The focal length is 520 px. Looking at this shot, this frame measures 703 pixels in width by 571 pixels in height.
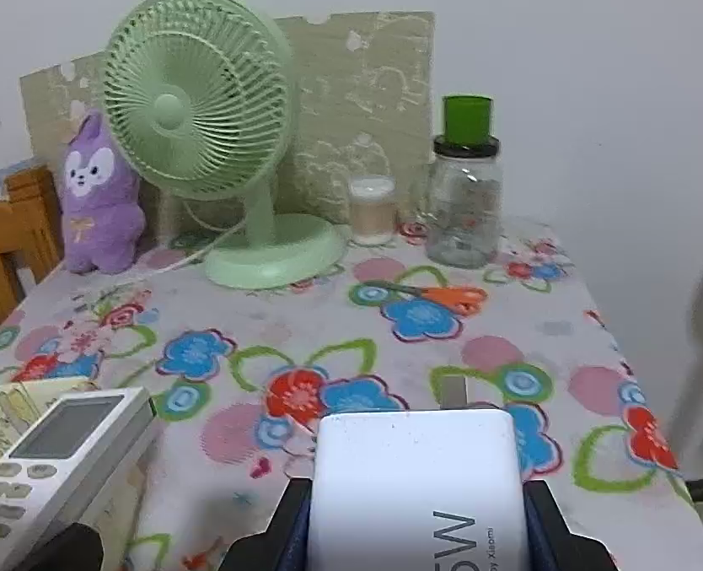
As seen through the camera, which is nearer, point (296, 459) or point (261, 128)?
point (296, 459)

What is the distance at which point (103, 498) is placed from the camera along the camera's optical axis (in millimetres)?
143

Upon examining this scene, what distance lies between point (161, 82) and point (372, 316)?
11.75 inches

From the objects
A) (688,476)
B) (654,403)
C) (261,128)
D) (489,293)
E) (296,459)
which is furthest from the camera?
(688,476)

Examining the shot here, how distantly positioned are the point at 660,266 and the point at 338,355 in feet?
1.80

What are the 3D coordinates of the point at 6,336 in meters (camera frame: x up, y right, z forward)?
(-0.043, -0.425, 0.533)

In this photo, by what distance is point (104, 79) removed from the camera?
457mm

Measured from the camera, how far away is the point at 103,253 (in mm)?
626

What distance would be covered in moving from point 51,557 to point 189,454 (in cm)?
25.7

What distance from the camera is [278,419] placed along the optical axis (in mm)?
380

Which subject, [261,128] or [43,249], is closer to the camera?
[261,128]

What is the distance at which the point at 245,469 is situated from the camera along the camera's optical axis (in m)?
0.34

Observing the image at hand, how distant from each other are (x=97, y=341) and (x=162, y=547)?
11.16 inches

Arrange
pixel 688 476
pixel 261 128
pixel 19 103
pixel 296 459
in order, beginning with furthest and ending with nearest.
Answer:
pixel 688 476, pixel 19 103, pixel 261 128, pixel 296 459

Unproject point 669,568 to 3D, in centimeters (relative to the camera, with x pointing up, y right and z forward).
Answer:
(-16.3, 18.6, 23.0)

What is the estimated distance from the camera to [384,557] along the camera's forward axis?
0.287 feet

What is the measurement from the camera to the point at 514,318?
0.48m

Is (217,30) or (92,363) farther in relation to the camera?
(92,363)

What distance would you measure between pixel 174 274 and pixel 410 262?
0.28 m

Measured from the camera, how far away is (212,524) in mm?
298

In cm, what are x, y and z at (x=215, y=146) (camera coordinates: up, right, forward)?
(12.7, -12.4, 44.9)

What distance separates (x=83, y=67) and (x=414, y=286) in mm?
552

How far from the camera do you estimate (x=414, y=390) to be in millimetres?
397
